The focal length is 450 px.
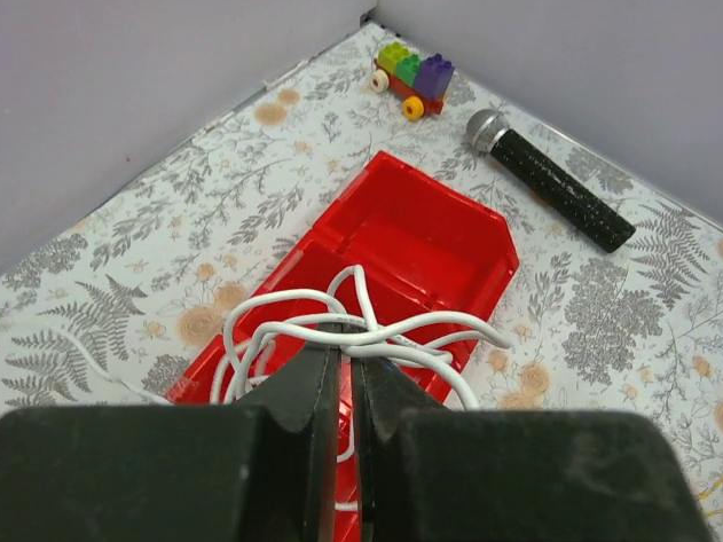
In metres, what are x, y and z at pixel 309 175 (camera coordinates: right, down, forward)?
(-0.060, -0.111, 0.527)

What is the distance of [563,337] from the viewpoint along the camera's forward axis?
1.528 feet

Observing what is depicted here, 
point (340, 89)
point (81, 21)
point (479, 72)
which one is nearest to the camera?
point (81, 21)

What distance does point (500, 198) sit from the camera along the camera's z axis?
21.48 inches

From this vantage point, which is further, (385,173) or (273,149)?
(273,149)

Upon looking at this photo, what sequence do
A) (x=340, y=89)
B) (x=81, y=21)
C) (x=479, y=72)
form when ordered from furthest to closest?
(x=479, y=72) → (x=340, y=89) → (x=81, y=21)

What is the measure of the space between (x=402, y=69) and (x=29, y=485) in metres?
0.611

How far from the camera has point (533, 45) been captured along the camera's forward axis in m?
0.604

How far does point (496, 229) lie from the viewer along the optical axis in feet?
1.437

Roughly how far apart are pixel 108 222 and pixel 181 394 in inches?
9.69

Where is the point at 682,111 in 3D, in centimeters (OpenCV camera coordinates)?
(39.0, -19.3, 55.1)

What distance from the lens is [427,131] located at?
58.6 centimetres

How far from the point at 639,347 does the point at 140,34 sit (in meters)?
0.587

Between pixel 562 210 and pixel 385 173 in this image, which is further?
pixel 562 210

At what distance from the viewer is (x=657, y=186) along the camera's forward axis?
2.032 feet

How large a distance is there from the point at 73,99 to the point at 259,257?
22.1 centimetres

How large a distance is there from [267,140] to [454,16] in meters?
0.334

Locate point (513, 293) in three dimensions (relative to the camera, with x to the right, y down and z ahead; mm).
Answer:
(163, 25, 484)

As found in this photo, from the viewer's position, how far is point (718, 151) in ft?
1.825

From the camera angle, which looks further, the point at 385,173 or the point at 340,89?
the point at 340,89

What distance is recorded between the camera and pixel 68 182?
1.460ft

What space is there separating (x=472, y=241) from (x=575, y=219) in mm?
149

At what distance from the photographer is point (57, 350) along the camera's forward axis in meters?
0.395
